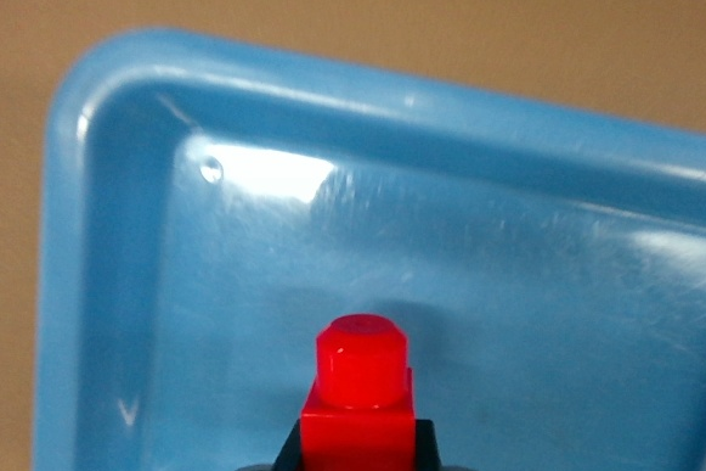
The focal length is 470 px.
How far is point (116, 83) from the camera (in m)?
0.13
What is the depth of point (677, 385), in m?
0.17
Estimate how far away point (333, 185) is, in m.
0.16
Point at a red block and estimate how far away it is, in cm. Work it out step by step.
Pixel: (357, 419)
Opposite edges: (301, 422), (414, 422)
Span in pixels = 414 - 301 = 113 px
True span ~ 3.1 cm
Depth = focal length * true span / span in pixels = 470 * 3.1 / 113 = 12.9 cm
